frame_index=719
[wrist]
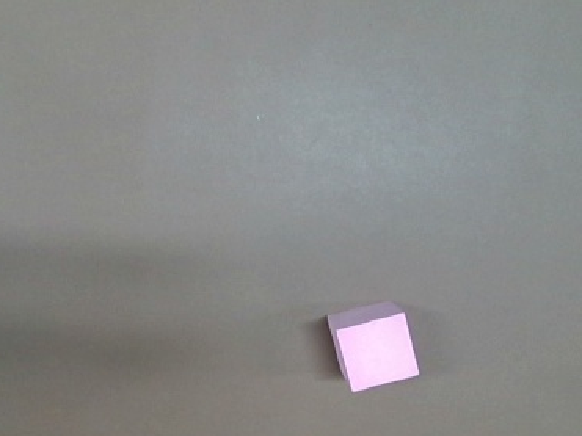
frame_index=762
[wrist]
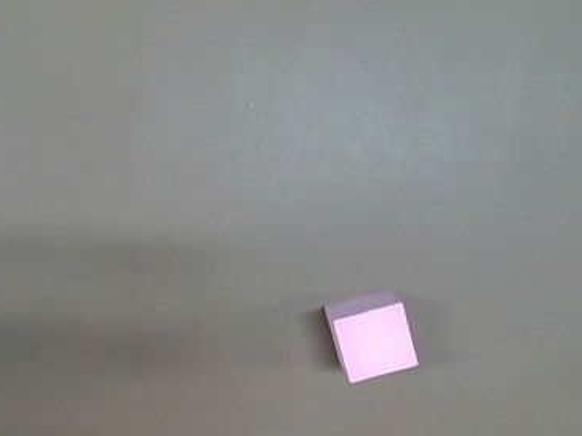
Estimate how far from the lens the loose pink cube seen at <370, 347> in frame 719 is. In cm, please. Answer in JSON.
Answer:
{"estimate_cm": 53.4}
